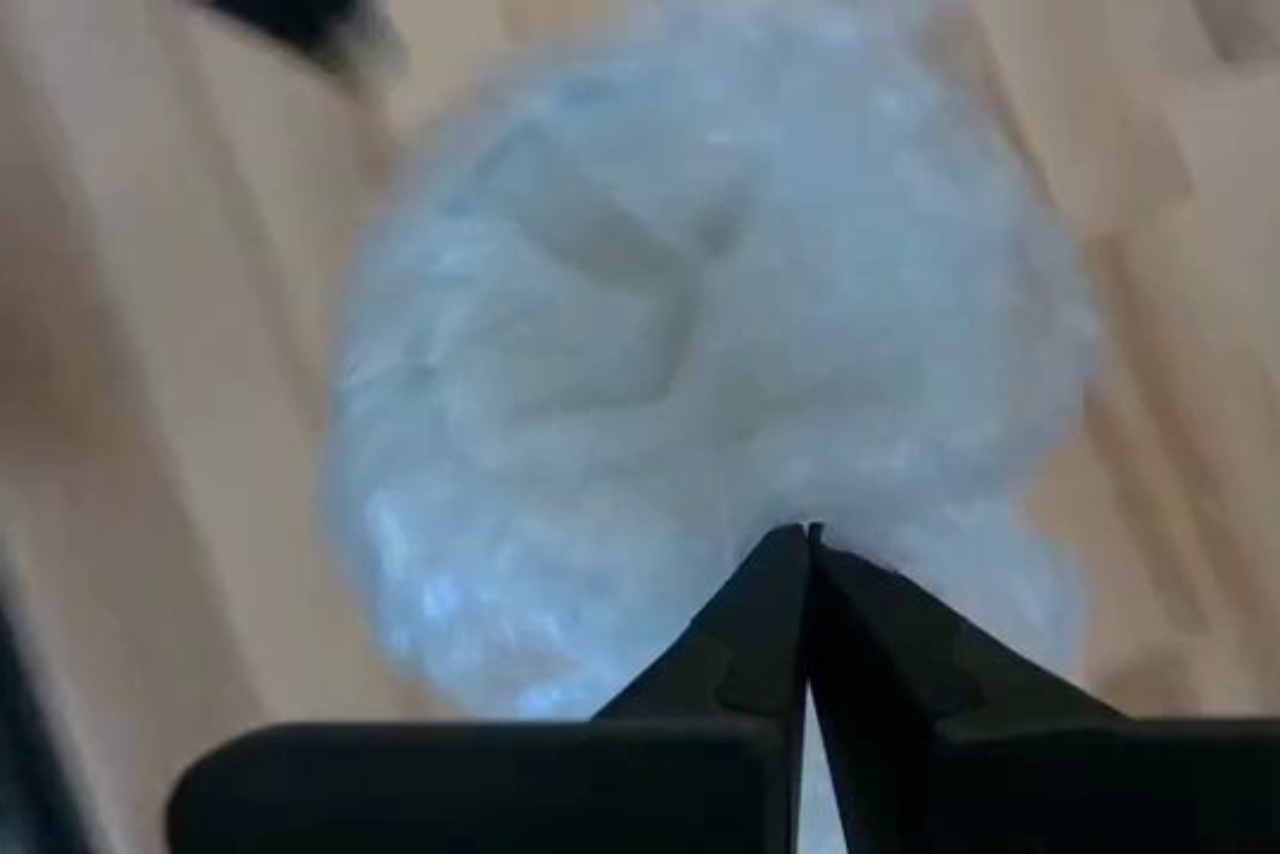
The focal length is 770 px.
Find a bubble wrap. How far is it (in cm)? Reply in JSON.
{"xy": [719, 323], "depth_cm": 22.3}
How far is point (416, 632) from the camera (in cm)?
21.3
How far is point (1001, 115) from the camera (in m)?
0.232
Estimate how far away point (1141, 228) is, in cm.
23.4
